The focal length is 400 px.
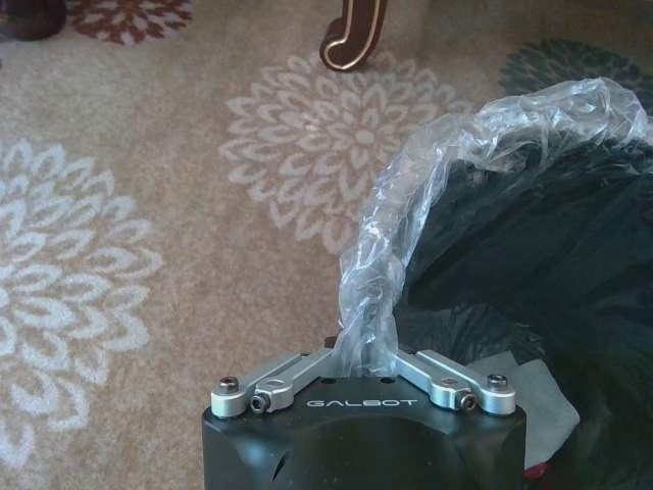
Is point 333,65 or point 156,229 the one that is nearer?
point 156,229

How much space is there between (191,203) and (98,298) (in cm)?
17.2

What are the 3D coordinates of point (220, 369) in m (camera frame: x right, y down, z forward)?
(-0.126, 0.140, 0.473)

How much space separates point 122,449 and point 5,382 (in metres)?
0.153

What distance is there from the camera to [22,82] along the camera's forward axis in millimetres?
629

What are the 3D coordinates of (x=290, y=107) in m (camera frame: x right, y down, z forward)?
(-0.064, -0.240, 0.676)

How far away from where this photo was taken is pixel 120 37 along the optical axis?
70.3 cm

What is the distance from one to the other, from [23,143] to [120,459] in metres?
0.466

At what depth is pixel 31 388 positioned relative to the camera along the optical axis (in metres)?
0.438

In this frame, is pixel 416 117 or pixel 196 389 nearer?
pixel 196 389

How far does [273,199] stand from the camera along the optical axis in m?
0.589

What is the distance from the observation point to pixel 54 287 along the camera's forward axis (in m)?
0.491

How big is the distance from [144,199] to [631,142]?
55.0cm

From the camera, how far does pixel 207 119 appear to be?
2.106ft

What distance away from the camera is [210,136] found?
62.8 centimetres

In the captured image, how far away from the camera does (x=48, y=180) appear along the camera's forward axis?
1.826 feet

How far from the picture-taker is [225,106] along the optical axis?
66.0 cm

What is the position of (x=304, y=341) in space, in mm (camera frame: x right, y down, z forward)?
(-29, 113, 500)

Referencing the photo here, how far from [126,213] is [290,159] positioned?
24.9 centimetres

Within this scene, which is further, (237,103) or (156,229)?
(237,103)

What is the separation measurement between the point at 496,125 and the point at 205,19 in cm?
75.7

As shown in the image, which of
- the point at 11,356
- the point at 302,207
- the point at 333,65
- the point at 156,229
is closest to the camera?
the point at 11,356

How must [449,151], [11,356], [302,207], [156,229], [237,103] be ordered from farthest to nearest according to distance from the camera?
[237,103]
[302,207]
[156,229]
[11,356]
[449,151]
